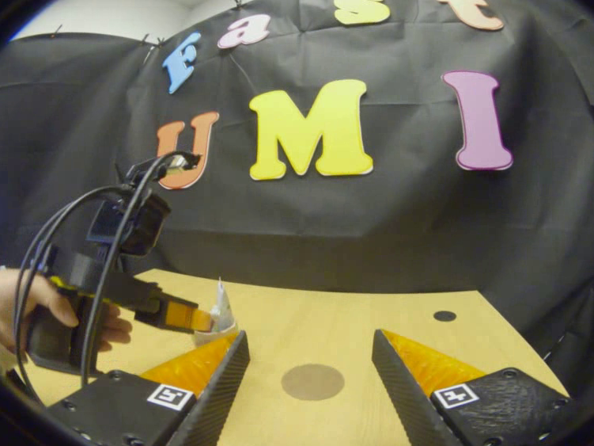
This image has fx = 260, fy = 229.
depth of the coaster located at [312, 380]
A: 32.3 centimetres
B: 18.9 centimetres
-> A
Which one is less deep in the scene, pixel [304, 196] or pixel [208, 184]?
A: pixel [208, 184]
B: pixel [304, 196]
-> B
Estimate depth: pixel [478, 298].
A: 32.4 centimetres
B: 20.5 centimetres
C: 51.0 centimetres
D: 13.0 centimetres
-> C
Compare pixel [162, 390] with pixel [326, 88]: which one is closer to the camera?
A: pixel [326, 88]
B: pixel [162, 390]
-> B
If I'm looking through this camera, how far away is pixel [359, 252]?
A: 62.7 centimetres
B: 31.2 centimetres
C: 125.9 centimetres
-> A
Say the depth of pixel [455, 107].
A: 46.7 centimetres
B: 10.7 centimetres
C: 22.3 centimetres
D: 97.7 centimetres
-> A
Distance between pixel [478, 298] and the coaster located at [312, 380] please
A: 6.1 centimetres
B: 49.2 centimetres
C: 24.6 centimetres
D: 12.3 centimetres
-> B
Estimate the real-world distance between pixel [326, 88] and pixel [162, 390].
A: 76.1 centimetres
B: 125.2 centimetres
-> A
